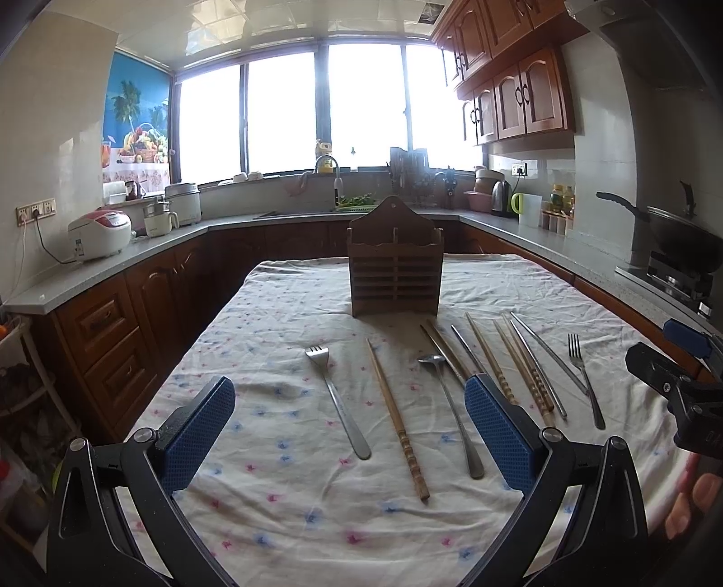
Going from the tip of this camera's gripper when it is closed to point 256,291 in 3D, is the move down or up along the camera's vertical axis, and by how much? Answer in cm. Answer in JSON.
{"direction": "up", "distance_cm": 4.6}

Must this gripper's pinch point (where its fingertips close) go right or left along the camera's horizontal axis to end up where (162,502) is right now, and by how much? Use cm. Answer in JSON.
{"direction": "left", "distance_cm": 4.1}

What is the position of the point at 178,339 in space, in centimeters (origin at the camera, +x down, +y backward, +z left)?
(20.8, -115.8, 81.5)

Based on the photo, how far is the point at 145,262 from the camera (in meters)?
0.923

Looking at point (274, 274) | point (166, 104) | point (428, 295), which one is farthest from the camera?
point (166, 104)

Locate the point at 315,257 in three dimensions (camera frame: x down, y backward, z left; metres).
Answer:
(-0.213, -1.514, 0.176)

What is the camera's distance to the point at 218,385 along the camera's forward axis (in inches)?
3.69

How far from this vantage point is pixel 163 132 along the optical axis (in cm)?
166.1

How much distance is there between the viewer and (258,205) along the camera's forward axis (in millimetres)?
1921

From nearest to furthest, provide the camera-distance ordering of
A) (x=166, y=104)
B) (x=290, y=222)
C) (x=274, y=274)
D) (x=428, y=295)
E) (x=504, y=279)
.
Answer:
(x=428, y=295)
(x=504, y=279)
(x=274, y=274)
(x=290, y=222)
(x=166, y=104)

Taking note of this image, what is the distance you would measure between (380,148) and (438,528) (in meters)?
2.228

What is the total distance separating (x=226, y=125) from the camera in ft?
6.091

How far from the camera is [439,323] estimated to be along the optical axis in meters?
0.409

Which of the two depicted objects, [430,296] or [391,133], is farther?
[391,133]

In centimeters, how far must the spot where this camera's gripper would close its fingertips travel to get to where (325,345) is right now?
24.1

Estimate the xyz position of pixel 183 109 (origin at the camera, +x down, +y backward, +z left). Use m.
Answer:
(-1.681, -1.756, 1.478)

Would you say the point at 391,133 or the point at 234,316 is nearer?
the point at 234,316

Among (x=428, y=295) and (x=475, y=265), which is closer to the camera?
(x=428, y=295)

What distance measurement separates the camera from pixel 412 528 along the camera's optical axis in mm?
138

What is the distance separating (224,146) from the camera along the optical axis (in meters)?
1.930

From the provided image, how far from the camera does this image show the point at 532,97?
2.735 ft

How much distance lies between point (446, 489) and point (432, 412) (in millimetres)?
89

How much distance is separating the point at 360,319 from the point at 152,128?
234.0 cm

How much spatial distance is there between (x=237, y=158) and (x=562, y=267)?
2.294m

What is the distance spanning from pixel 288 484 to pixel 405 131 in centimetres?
228.1

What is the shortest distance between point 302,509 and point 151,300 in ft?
3.755

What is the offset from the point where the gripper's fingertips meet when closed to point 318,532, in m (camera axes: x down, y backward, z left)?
(0.126, -0.008, 0.020)
